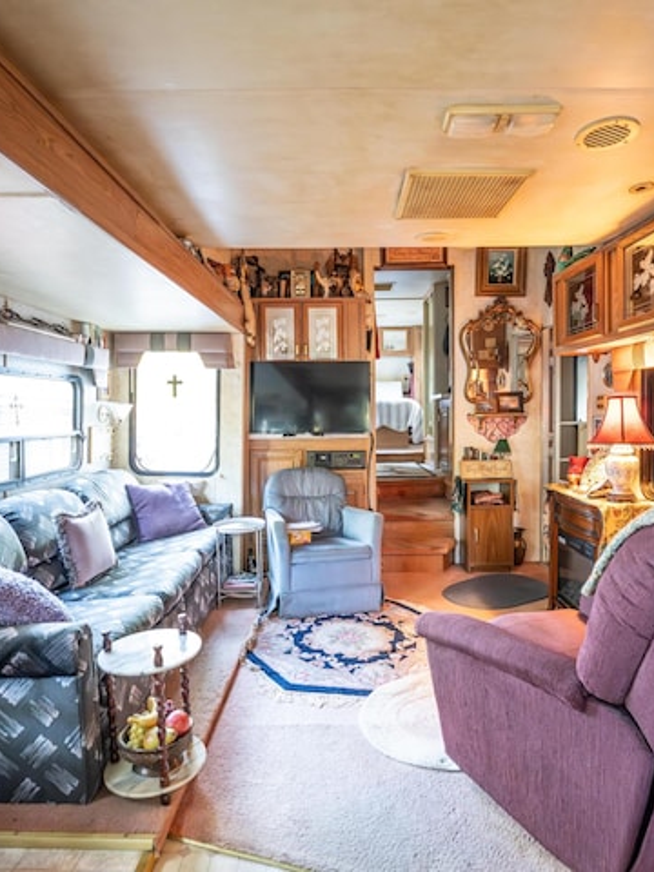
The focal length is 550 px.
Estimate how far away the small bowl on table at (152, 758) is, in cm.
189.9
